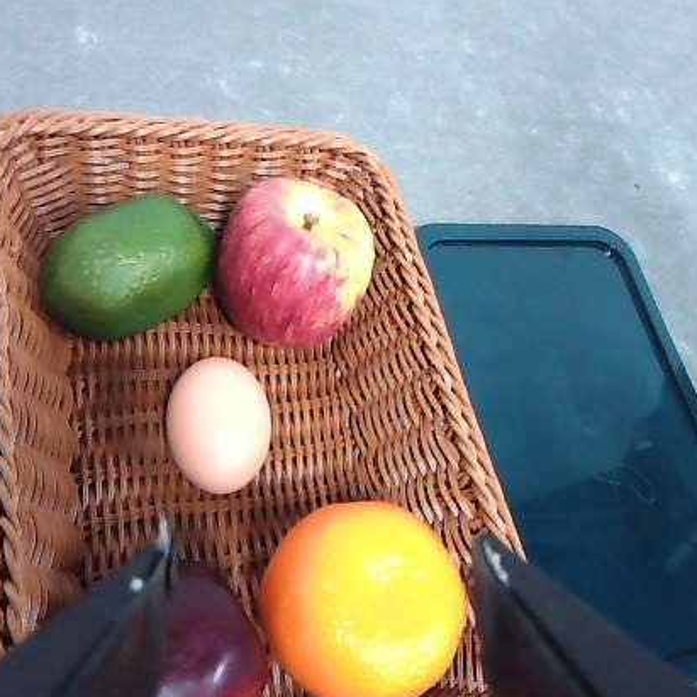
What's the grasp width for the avocado? No need to be exact.
Answer: 2 in.
How wide must the gripper open to fit around the apple? No need to be exact.
Answer: 3 in.
teleop here, will the pale egg fit between the pads at 1.1 in open?
(a) Yes
(b) No
Answer: b
what length is the avocado
(a) 3 in
(b) 2 in
Answer: a
Which object lies further away from the lens, the avocado or the wicker basket?
(a) the wicker basket
(b) the avocado
Answer: b
Of the two, the tray and the dark red fruit, which is closest to the camera?
(a) the tray
(b) the dark red fruit
Answer: b
